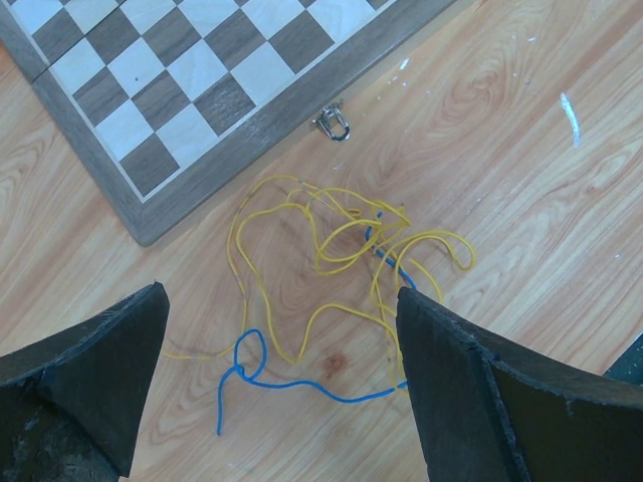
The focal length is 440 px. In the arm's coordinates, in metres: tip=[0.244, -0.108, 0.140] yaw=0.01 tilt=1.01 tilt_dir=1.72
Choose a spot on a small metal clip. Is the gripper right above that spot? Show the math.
Small metal clip: pixel (333, 112)
Spot straight below the gripper: (321, 294)
Error right in the picture ≈ 0.009 m
Error up in the picture ≈ 0.114 m
Picture right, in the arm's axes = (cos(yaw), sin(yaw)) = (cos(0.01), sin(0.01)) = (1.000, 0.010)
Picture up, in the arm's axes = (-sin(yaw), cos(yaw)) = (-0.010, 1.000)
Move = error right * picture right + error up * picture up = 0.009 * (1.000, 0.010) + 0.114 * (-0.010, 1.000) = (0.008, 0.114) m
Target = tip + move = (0.244, -0.108) + (0.008, 0.114) = (0.252, 0.006) m
Length of the move = sqrt(0.008^2 + 0.114^2) = 0.114 m
Lined up (within 0.02 m)? 0.114 >= 0.02, so no
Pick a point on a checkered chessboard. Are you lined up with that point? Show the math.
Checkered chessboard: pixel (170, 67)
Spot straight below the gripper: (321, 294)
Error right in the picture ≈ -0.095 m
Error up in the picture ≈ 0.145 m
Picture right, in the arm's axes = (cos(yaw), sin(yaw)) = (cos(0.01), sin(0.01)) = (1.000, 0.010)
Picture up, in the arm's axes = (-sin(yaw), cos(yaw)) = (-0.010, 1.000)
Move = error right * picture right + error up * picture up = -0.095 * (1.000, 0.010) + 0.145 * (-0.010, 1.000) = (-0.096, 0.144) m
Target = tip + move = (0.244, -0.108) + (-0.096, 0.144) = (0.148, 0.036) m
Length of the move = sqrt((-0.096)^2 + 0.144^2) = 0.173 m
Lined up (within 0.02 m)? 0.173 >= 0.02, so no
